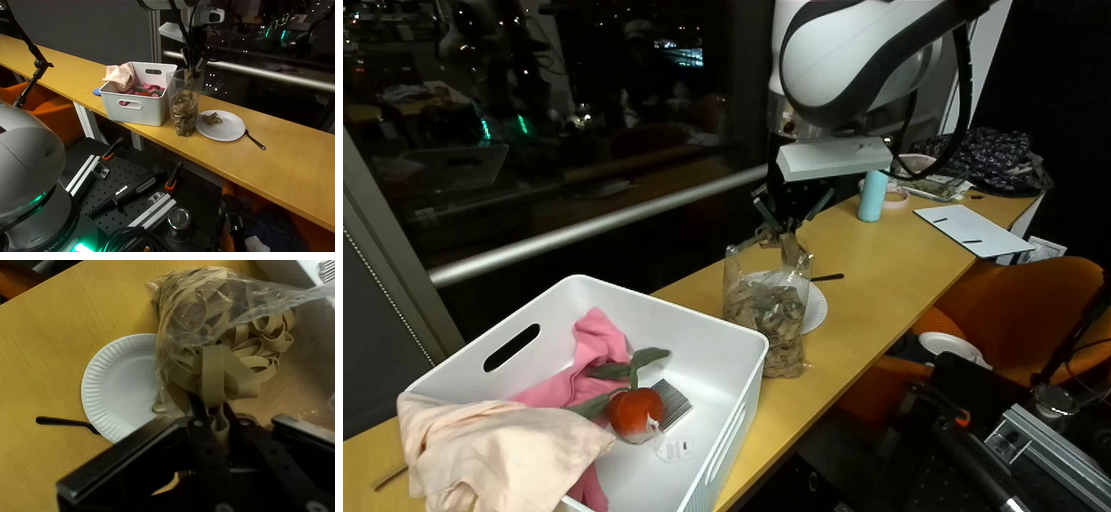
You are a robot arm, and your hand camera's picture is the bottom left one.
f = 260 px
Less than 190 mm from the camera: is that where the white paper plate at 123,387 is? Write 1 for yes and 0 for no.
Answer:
0
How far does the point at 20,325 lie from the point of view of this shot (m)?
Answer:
0.400 m
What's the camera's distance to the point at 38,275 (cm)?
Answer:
57.6 cm
